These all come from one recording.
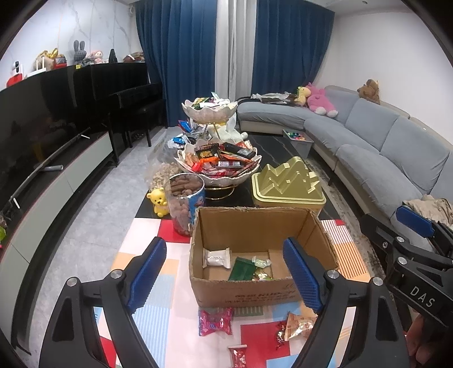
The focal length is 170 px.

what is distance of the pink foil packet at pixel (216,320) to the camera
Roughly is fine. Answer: 25 cm from the camera.
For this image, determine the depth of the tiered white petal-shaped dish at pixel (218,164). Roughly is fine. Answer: Approximately 52 cm.
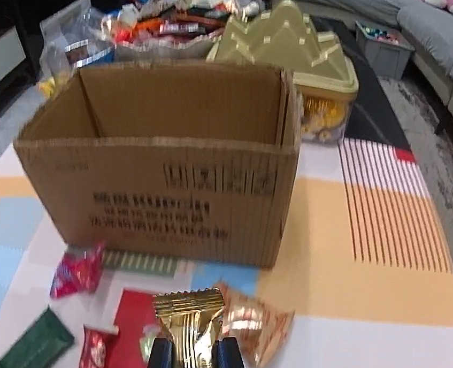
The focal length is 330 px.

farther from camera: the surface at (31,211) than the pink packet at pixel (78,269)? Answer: Yes.
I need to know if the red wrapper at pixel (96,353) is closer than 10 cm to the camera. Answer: No.
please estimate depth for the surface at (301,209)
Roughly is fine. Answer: I'd estimate 38 cm.
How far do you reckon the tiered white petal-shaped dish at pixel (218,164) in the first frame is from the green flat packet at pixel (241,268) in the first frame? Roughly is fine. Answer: roughly 30 cm
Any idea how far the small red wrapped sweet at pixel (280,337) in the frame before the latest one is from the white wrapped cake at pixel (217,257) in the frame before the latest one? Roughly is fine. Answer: Close to 22 cm.
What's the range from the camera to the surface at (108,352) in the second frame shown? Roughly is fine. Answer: Roughly 26 cm from the viewpoint.
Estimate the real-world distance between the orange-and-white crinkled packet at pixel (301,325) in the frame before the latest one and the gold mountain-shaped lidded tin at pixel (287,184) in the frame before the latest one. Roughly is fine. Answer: They're about 32 cm apart.
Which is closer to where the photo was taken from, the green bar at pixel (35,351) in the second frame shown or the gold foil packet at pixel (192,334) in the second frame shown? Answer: The gold foil packet is nearer the lens.
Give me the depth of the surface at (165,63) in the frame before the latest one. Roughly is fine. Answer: 191 cm from the camera.
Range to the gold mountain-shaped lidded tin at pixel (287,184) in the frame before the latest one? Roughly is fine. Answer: I'd estimate 41 cm.
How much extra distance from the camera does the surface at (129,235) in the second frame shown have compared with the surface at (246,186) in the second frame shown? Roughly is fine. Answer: By about 7 cm.
